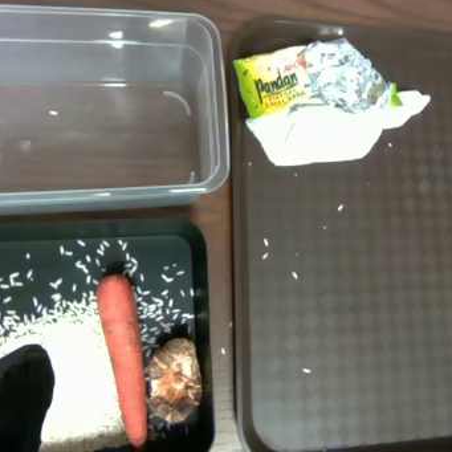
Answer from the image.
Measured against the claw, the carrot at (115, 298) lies left.
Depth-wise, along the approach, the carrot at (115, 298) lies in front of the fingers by 19.7 cm.
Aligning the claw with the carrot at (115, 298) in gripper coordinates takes 10.8 cm to the left and 13.2 cm down.
